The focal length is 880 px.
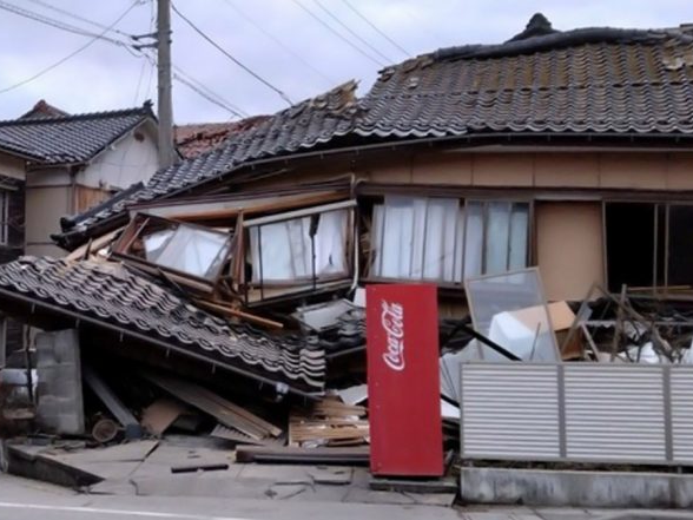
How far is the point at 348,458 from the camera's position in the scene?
33.4 feet

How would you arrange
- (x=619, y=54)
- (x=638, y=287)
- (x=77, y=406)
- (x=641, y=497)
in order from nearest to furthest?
(x=641, y=497) → (x=77, y=406) → (x=638, y=287) → (x=619, y=54)

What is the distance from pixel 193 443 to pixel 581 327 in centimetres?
542

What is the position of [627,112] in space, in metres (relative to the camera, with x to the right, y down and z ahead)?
(4.48, -2.35, 14.12)

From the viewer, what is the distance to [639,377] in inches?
362

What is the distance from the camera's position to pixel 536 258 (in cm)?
1351

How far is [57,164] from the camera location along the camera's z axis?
77.2 ft

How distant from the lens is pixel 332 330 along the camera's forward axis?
43.3 ft

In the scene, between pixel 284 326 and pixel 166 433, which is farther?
pixel 284 326

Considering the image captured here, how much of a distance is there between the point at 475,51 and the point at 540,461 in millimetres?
12194

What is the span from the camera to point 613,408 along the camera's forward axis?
9.16 metres

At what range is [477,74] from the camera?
18.1 metres

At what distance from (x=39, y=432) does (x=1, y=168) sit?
12.6 meters

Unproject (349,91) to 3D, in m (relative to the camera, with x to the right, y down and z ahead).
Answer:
(0.06, -3.23, 16.91)

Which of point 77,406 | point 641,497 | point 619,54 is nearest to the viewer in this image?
point 641,497

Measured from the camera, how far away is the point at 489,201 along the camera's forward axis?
13.8 metres

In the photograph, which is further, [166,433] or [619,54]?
[619,54]

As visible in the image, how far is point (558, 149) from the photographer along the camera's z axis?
13413mm

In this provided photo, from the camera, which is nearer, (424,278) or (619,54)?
(424,278)

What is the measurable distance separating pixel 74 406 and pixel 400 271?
5.27 meters

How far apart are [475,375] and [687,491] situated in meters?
2.35

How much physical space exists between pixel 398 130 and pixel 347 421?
192 inches

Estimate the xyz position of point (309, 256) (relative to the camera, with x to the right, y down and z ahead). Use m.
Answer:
(-0.59, -0.06, 14.03)
